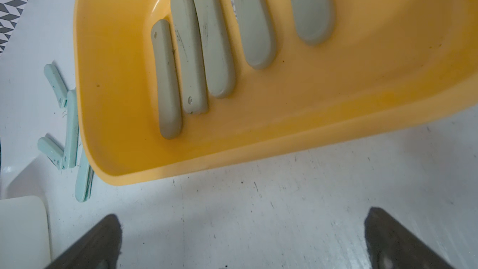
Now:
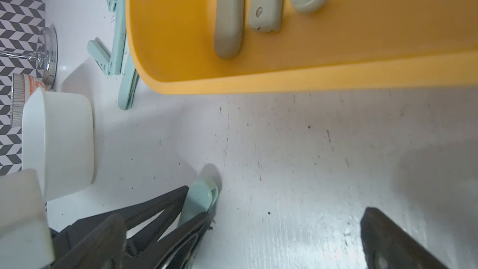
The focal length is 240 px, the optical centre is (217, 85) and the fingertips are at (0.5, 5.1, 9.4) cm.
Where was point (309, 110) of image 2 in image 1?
[239, 169]
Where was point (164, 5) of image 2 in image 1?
[110, 105]
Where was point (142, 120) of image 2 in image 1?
[102, 209]
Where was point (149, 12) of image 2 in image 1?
[97, 113]
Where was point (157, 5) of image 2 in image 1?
[104, 106]
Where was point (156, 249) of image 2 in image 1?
out of view
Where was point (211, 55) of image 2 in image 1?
[158, 138]
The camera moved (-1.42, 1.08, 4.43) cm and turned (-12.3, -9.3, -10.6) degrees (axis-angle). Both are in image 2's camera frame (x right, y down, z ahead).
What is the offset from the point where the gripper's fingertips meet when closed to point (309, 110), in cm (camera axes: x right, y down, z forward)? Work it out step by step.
Match in image 1: (239, 169)
Lens distortion: small
With the camera's turn undone = (239, 169) rotated by (12.3, 9.3, 10.6) degrees = (266, 122)
Disparity in x = 266 - 309 = -43 px
Pixels from centre = 266 - 217 = 49 px
Depth = (focal length * move right - pixels from centre * move ahead) / disparity = (240 * (-1.42) - 49 * 4.43) / (-43) = (-340.8 - 217.07) / (-43) = -557.87 / (-43) = 13.0 cm
Right of the camera = (x - centre x) * depth / focal length = (309 - 217) * 13.0 / 240 = 5.0 cm
Down from the camera = (y - centre y) * depth / focal length = (110 - 85) * 13.0 / 240 = 1.4 cm
Offset = (right, down, depth) - fingertips = (5.0, 1.4, 13.0) - (0.5, 5.1, 9.4) = (4.5, -3.7, 3.6) cm
Between the fingers? no
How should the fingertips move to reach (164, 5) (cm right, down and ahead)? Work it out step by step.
Match in image 1: (110, 105)
Lens distortion: small, but non-square pixels can throw off triangulation
Estimated depth ~ 17.0 cm
Right of the camera ~ -3.8 cm
Down from the camera ~ -5.3 cm
Offset = (right, down, depth) - fingertips = (-3.8, -5.3, 17.0) - (0.5, 5.1, 9.4) = (-4.3, -10.4, 7.6) cm
Between the fingers? no
